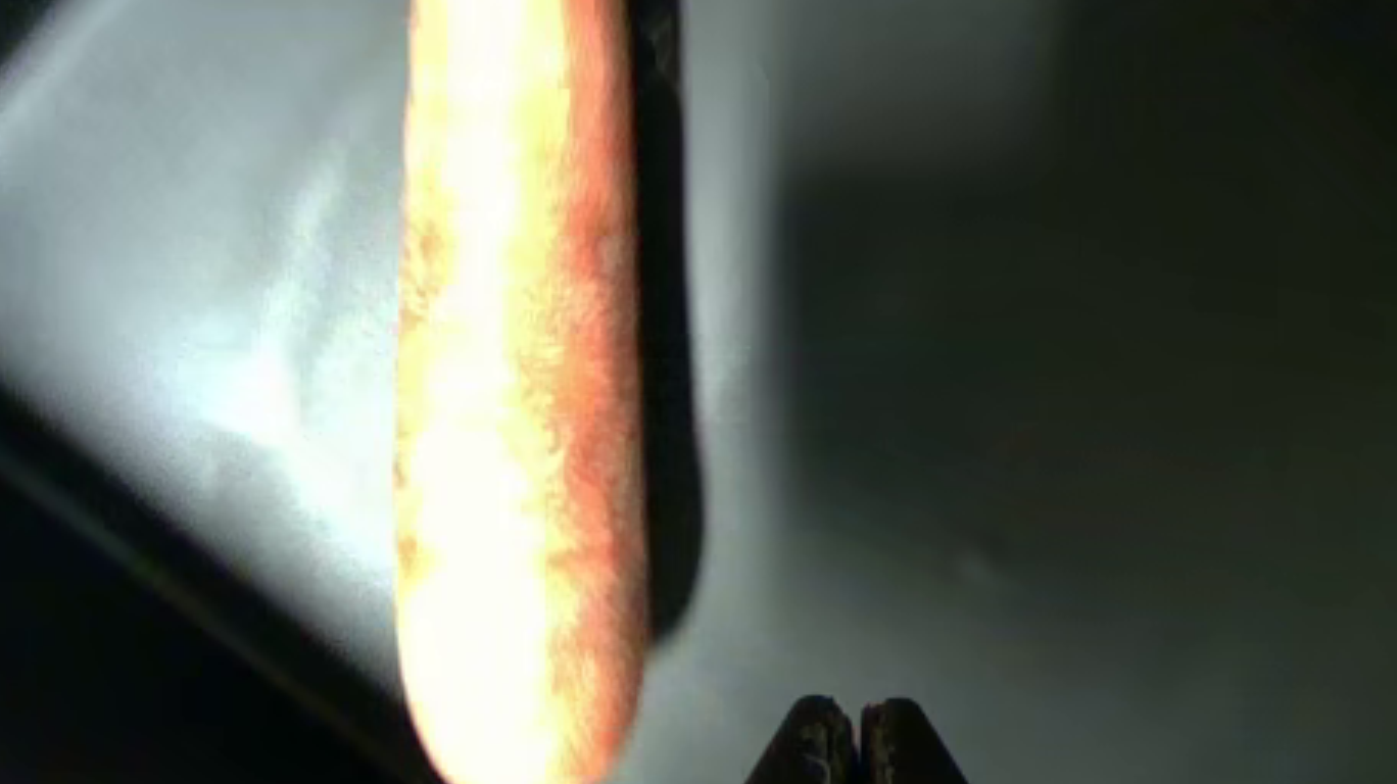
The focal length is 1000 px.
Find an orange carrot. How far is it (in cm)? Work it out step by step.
Position in the image: (522, 304)
Edges: (399, 332), (638, 332)
Span in pixels = 638 - 399 = 239 px
Actual span ≈ 2.4 cm
Distance = focal length * actual span / span in pixels = 1000 * 2.4 / 239 = 10.0 cm
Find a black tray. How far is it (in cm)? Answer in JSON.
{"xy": [1242, 457], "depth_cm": 13.2}
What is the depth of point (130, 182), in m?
0.115
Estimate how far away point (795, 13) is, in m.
0.113
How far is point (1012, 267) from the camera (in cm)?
12.3
